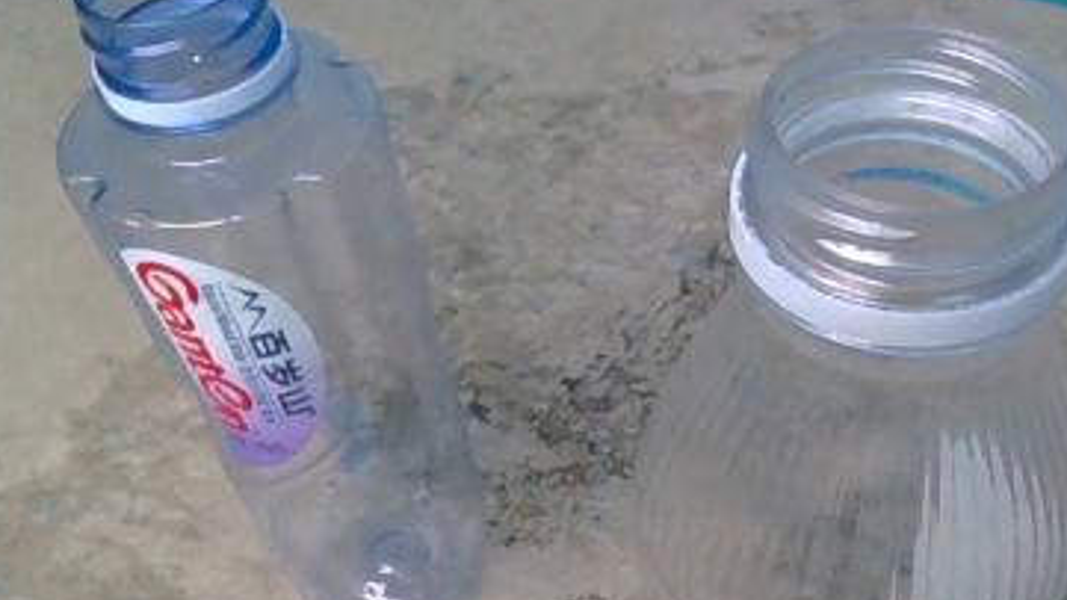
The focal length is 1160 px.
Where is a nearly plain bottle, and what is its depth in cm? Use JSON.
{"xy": [229, 166], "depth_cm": 18.8}
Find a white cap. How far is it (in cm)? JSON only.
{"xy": [858, 323], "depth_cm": 12.4}
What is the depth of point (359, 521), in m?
0.259
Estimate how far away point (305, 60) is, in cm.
19.7
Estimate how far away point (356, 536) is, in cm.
26.3
